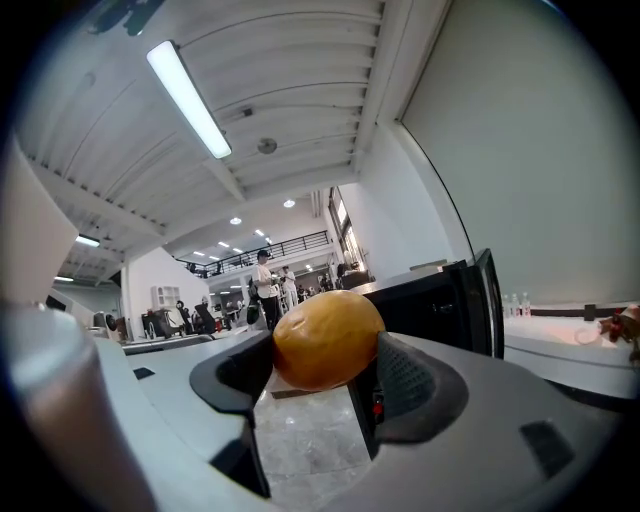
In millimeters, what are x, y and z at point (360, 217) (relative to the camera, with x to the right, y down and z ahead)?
(802, -868, 3074)

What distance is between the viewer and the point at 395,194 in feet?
5.545

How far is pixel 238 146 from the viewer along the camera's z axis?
152.9 centimetres

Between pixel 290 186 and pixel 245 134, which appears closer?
pixel 245 134

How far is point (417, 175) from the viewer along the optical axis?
122.1 cm

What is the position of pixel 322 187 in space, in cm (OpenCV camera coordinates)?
(0.4, -128.3, 257.7)

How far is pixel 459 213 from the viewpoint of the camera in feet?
3.608

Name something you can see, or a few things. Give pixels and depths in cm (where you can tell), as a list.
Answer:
- orange (327, 338)
- fridge (430, 300): 36.3 cm

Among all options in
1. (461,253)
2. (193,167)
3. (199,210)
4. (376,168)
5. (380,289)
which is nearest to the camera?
(380,289)

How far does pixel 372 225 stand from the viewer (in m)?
2.639

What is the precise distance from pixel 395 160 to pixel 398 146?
0.167 meters

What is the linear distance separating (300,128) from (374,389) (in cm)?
248.0

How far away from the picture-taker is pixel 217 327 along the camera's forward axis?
2019 millimetres

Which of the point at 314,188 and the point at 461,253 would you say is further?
the point at 314,188

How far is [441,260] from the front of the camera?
1.229 meters

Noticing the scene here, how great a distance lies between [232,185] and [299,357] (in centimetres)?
256.3

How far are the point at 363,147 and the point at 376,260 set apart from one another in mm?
1997

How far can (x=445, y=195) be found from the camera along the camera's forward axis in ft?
3.789
